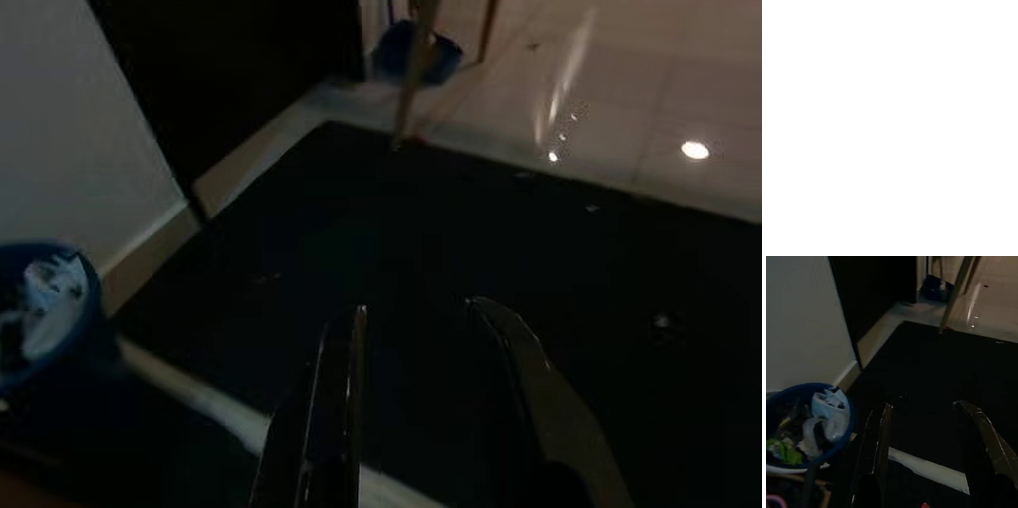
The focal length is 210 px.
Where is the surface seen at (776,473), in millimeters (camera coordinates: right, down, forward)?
(-283, 226, 556)

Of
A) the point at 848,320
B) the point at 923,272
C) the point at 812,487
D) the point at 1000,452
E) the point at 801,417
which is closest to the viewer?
the point at 1000,452

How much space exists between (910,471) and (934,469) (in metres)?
0.094

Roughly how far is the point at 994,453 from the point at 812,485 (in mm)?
542

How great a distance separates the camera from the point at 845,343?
40.72 inches

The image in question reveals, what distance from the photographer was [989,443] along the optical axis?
2.86 inches

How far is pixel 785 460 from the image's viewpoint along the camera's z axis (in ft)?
1.915

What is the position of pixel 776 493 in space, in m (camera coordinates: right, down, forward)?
(-0.276, 0.269, 0.542)

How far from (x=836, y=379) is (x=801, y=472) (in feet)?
1.785

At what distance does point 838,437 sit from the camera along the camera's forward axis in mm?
670

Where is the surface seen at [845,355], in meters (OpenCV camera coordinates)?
(-0.223, -0.132, 1.067)

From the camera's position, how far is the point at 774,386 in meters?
0.745

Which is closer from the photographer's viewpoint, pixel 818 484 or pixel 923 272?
pixel 818 484

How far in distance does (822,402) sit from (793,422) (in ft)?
0.339

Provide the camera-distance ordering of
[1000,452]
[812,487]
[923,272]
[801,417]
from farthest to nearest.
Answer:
1. [923,272]
2. [801,417]
3. [812,487]
4. [1000,452]

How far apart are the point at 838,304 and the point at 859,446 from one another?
3.038 feet

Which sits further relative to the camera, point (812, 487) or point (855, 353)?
point (855, 353)

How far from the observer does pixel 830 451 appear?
0.618 m

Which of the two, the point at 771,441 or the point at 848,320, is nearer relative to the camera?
the point at 771,441

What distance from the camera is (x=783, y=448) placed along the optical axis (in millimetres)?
605

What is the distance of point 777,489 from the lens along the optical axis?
54.7 centimetres

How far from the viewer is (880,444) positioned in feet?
0.260
